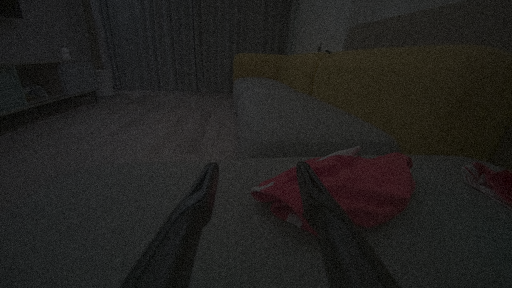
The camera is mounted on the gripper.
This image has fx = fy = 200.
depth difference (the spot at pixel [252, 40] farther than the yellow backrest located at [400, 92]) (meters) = 2.48
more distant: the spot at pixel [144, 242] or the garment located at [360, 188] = garment located at [360, 188]
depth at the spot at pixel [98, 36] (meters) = 2.73
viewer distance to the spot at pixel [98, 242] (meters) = 0.21
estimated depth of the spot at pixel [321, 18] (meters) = 2.06
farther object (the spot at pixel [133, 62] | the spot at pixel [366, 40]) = spot at pixel [133, 62]
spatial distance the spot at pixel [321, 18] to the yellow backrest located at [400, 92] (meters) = 1.79
